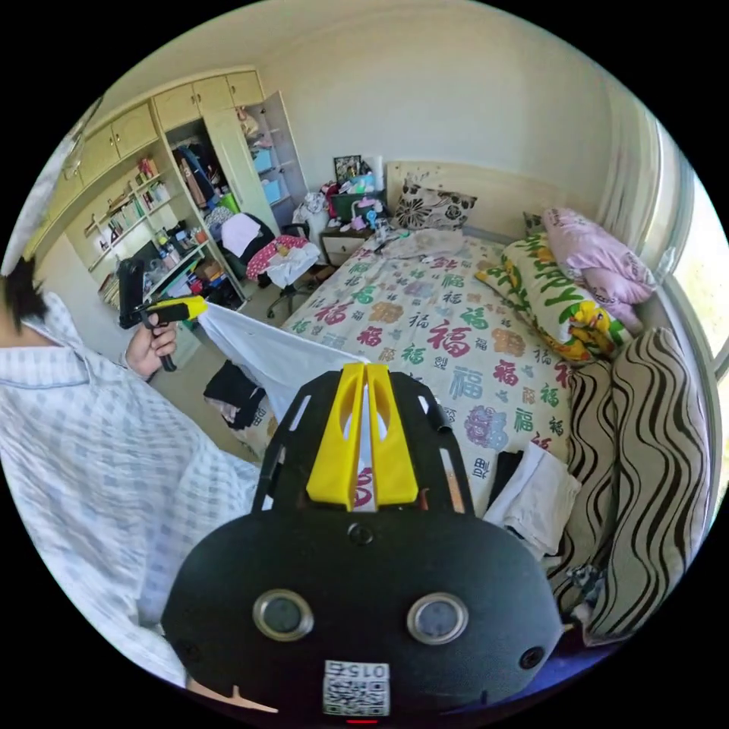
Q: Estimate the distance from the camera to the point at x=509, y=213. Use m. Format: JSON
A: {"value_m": 1.107}
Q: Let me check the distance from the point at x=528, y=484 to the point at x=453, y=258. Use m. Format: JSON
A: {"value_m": 1.299}
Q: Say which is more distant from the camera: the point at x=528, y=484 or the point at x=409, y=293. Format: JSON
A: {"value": "point at x=409, y=293"}
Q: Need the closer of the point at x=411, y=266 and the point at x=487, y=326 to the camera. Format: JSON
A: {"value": "point at x=487, y=326"}
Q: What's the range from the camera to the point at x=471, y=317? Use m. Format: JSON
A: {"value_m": 0.913}
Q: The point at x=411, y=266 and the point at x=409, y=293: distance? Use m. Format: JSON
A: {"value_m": 0.278}
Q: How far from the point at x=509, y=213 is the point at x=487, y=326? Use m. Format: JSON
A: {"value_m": 1.114}
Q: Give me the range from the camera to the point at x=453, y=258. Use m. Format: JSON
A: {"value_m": 1.206}
